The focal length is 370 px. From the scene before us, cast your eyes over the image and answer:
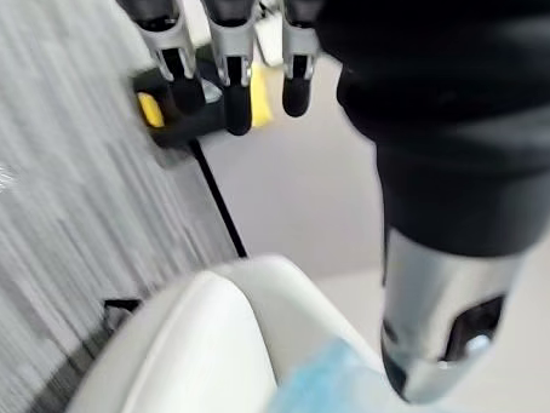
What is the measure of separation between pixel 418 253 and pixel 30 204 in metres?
1.000

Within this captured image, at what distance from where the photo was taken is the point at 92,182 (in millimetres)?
1081

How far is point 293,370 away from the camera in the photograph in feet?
3.078

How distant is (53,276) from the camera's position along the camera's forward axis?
87.3cm

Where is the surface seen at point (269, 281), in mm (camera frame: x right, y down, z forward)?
(-13, 182, 898)

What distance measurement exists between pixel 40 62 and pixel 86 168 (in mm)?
309

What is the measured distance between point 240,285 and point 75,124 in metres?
0.689

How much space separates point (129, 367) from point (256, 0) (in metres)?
0.644

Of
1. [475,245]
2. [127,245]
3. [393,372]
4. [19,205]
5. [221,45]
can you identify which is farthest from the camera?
[127,245]

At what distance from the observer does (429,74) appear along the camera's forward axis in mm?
49

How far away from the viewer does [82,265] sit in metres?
0.972

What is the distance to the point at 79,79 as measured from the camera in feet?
3.725

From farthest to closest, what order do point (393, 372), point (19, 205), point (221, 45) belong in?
point (19, 205) > point (221, 45) > point (393, 372)

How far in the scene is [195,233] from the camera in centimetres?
160.6

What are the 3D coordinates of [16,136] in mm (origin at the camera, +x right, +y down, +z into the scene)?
(-617, -168, 870)

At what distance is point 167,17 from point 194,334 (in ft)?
2.122

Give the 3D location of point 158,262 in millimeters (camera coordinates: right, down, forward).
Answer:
(-414, 195, 1304)

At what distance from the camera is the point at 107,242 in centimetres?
107.8

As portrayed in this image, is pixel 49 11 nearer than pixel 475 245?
No

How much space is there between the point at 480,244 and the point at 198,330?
70.9cm

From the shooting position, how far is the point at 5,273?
2.504 feet

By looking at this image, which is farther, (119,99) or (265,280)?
(119,99)

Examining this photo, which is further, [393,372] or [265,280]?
[265,280]
